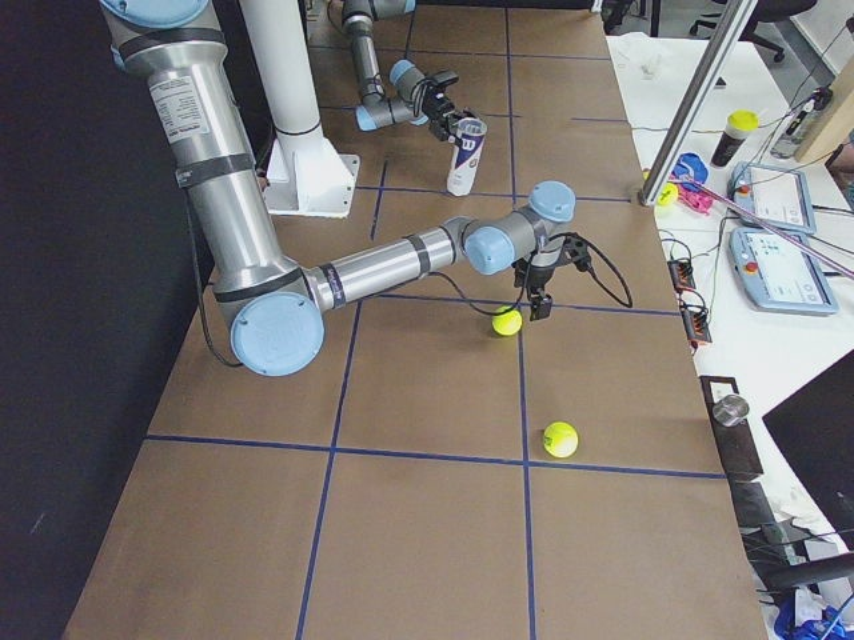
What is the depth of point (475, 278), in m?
1.290
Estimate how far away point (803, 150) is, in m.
1.697
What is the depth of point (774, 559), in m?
0.986
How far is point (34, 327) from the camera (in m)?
0.816
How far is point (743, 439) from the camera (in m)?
1.074
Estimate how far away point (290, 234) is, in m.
1.369
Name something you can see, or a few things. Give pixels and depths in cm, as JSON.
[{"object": "dark bottle yellow lid", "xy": [741, 122], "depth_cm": 156.0}, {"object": "metal cup", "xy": [727, 411], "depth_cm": 107.9}, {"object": "aluminium frame post", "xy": [731, 24], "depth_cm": 102.3}, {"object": "blue cloth", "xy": [690, 170], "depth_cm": 167.1}, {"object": "spare tennis balls on desk", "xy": [667, 196], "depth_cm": 155.3}, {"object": "black computer monitor", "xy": [814, 430], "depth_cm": 88.6}]
